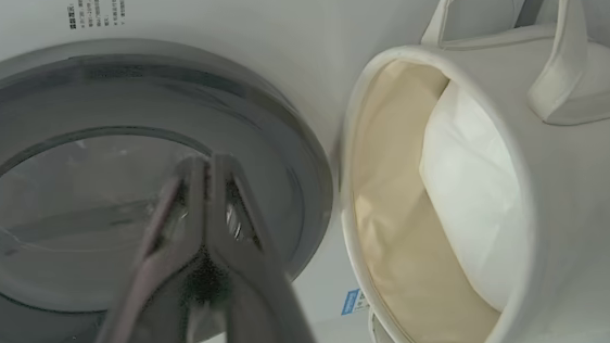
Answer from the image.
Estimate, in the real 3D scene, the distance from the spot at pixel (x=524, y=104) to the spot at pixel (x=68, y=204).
About 0.430 metres
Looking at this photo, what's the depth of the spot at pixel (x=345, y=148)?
About 0.568 metres
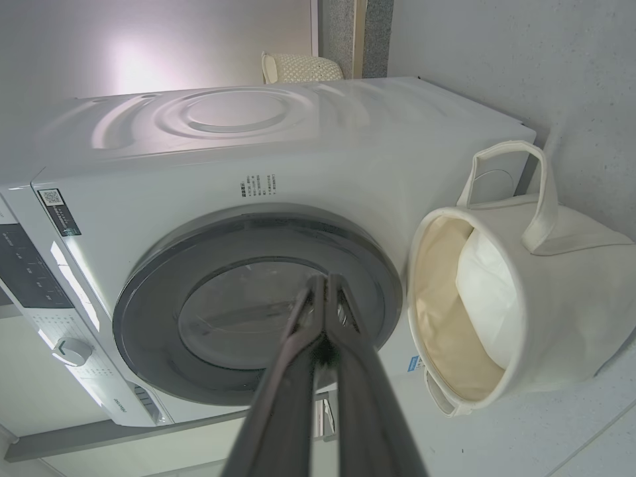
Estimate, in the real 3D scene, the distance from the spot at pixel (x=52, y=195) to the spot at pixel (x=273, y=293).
About 0.336 metres
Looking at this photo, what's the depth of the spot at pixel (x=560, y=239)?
About 0.359 metres
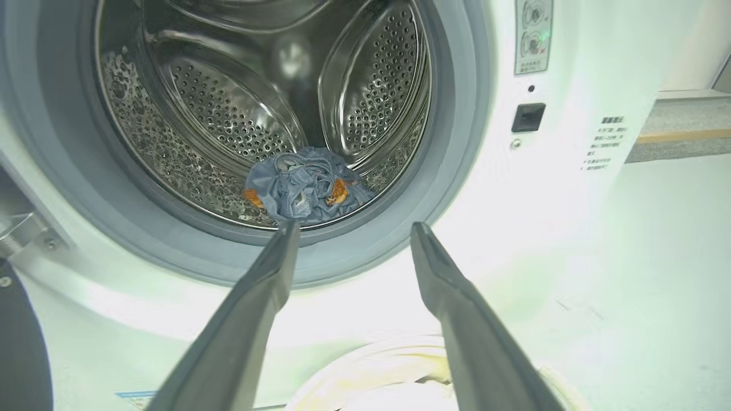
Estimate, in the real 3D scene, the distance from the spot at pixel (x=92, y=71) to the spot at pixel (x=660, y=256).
About 1.084 metres
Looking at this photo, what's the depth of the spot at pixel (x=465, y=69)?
About 0.180 metres
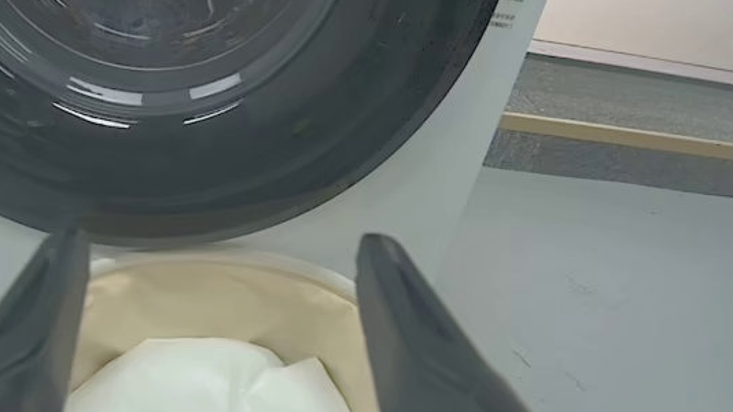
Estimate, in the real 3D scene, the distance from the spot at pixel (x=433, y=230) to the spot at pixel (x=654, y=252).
About 0.718 metres
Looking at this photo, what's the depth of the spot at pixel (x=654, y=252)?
About 1.208 metres
